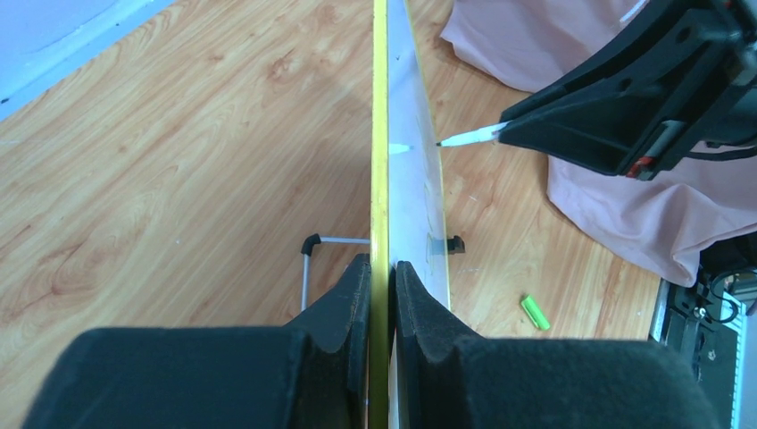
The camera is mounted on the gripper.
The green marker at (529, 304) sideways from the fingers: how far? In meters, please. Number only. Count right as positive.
0.159
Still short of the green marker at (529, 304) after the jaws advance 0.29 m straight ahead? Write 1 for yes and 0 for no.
0
